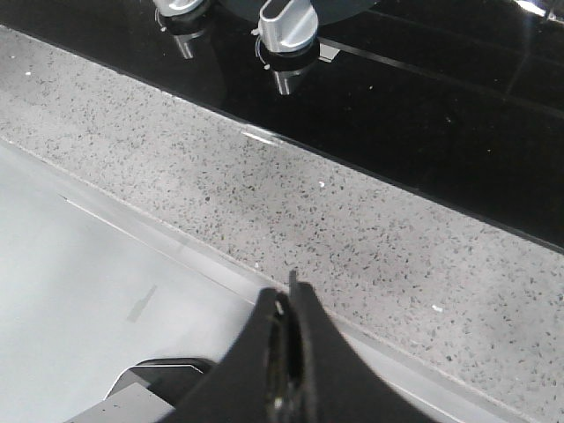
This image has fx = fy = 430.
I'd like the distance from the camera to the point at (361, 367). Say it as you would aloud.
seventy-five millimetres
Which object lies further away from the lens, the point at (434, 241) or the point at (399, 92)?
the point at (399, 92)
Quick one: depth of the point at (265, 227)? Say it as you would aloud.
two hundred sixty-four millimetres
